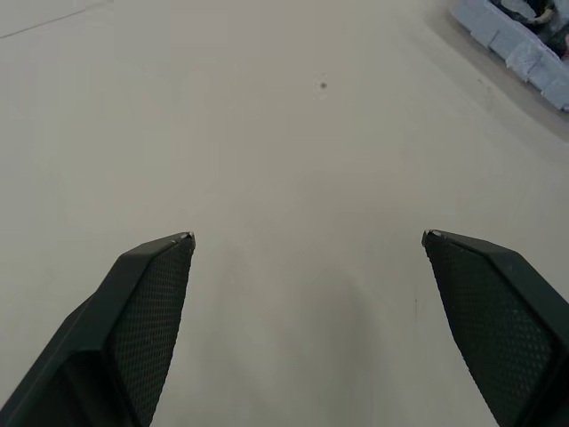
Question: Given 400 mm, is the case at (524,36) nearer the camera than that?
1) Yes
2) No
Answer: 1) Yes

Question: Does the spot at pixel (487,259) appear closer to the camera than the spot at pixel (559,26) in this picture?
1) No
2) Yes
Answer: 2) Yes

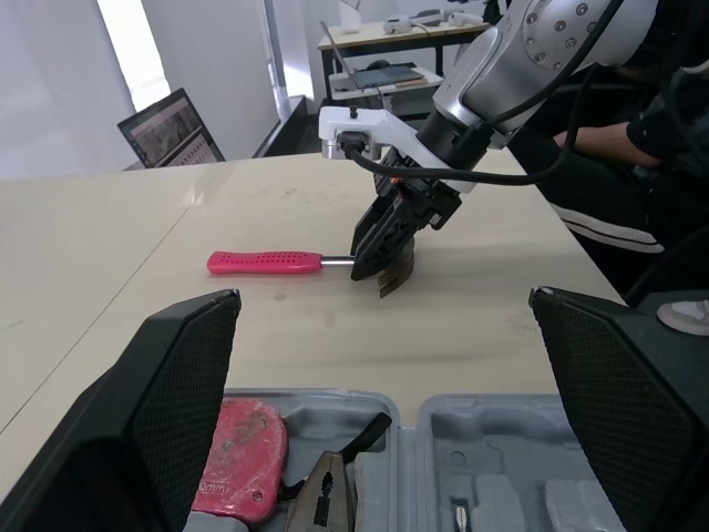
Question: Given 100 mm, is the spot at pixel (576,406) nearer the camera than that?
1) No
2) Yes
Answer: 2) Yes

Question: Does the spot at pixel (682,19) appear closer to the camera than the spot at pixel (132,378) in this picture?
1) No
2) Yes
Answer: 1) No

